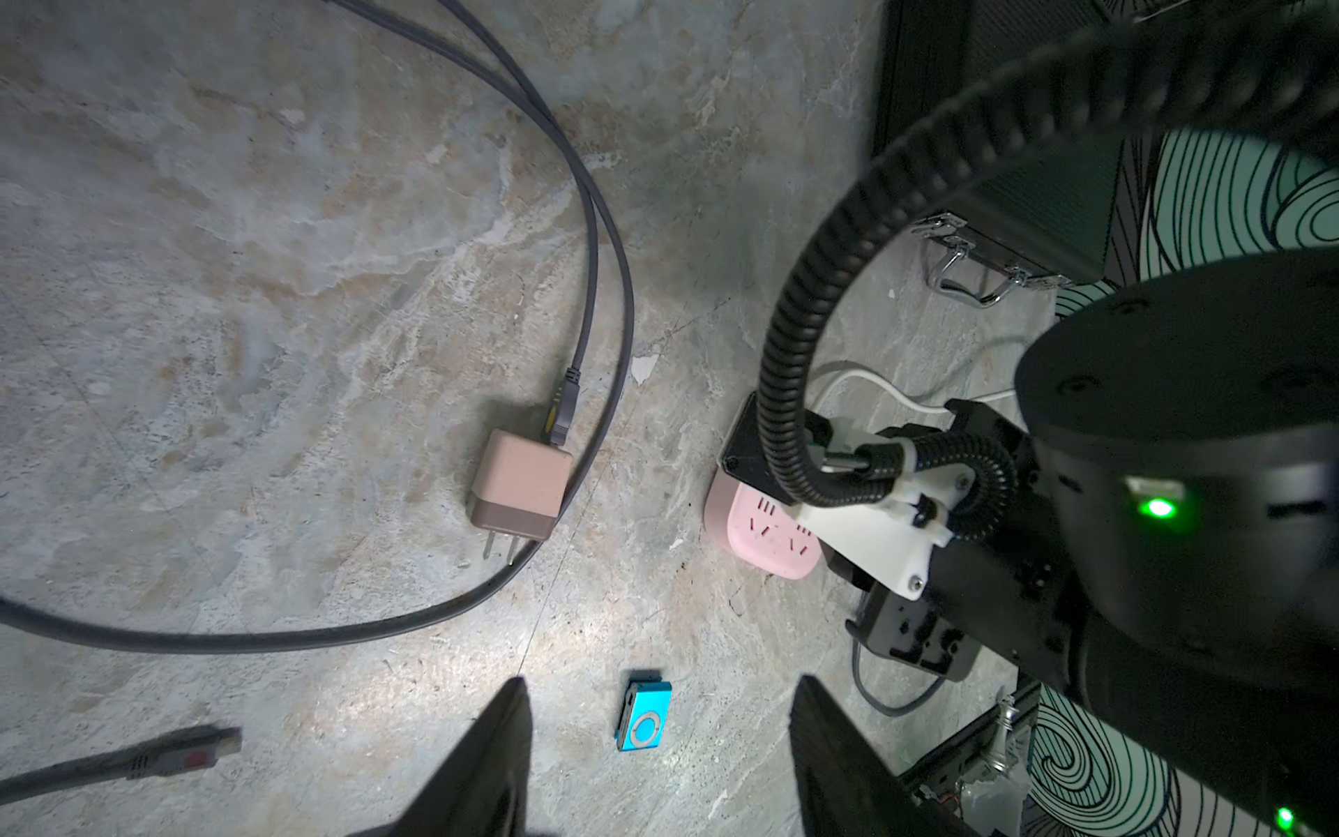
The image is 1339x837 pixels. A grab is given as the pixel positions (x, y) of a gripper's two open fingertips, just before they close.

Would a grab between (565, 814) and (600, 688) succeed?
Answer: No

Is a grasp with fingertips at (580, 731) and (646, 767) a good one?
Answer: No

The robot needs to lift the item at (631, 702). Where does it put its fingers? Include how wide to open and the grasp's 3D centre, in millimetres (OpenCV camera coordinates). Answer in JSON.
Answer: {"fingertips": [[607, 689], [670, 727]], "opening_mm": 63, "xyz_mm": [-13, 174, 311]}

